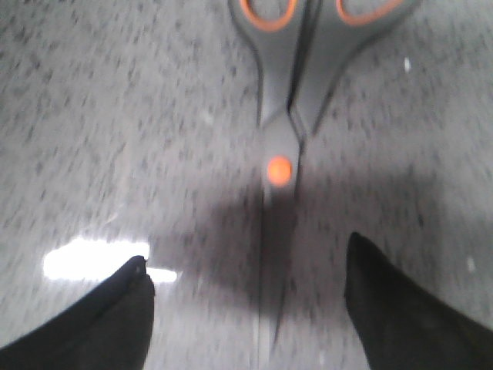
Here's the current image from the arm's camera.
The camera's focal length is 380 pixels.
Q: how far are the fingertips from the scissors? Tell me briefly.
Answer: 9.6 centimetres in a straight line.
